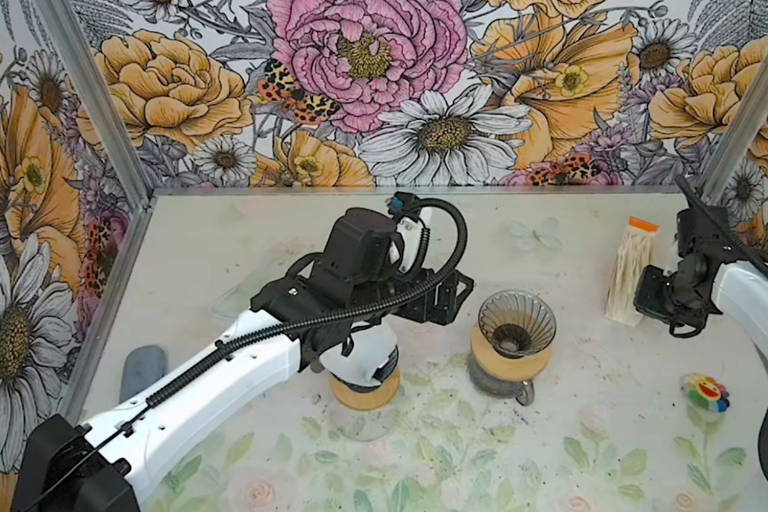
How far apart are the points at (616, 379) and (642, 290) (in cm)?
18.5
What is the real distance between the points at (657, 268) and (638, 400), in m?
0.23
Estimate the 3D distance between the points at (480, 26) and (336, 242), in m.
0.58
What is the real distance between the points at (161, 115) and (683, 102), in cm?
98.8
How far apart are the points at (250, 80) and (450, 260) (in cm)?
67.7
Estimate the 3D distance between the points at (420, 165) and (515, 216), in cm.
22.3
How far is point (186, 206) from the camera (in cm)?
123.6
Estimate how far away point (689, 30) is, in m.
1.01
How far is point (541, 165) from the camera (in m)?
1.25
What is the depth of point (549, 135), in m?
1.18
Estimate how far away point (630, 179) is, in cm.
126.9
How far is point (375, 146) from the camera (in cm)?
119.7
